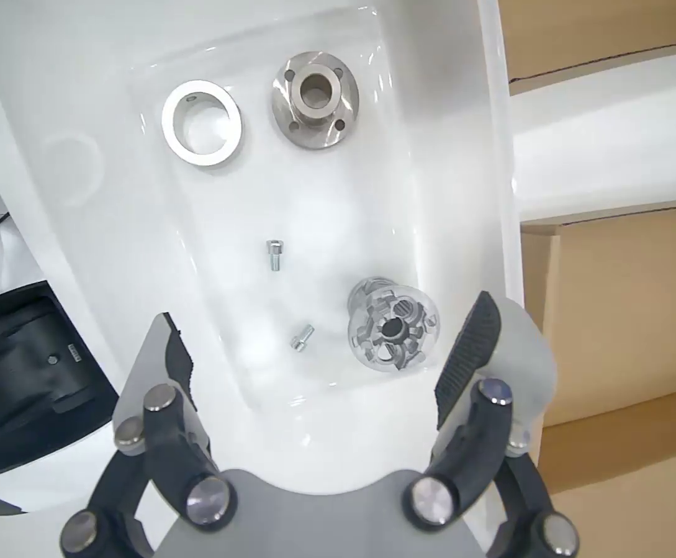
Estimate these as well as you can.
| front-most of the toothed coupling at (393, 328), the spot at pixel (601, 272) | The toothed coupling at (393, 328). |
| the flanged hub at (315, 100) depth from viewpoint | 19.3 centimeters. |
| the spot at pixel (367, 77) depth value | 20.0 centimeters. |
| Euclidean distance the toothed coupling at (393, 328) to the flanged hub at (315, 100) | 15.7 centimeters. |
